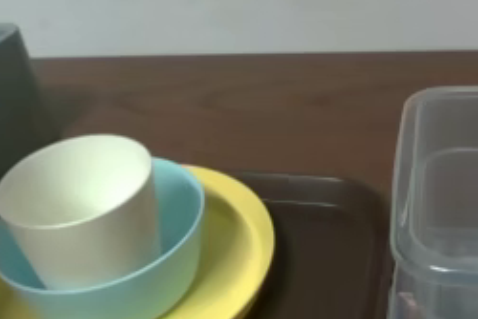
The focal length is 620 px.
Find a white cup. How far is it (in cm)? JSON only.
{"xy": [75, 201], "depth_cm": 32.1}
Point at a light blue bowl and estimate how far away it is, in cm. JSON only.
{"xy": [109, 308], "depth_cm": 30.4}
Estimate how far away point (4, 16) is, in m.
0.699
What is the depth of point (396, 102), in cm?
50.6
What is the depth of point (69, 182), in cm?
32.0
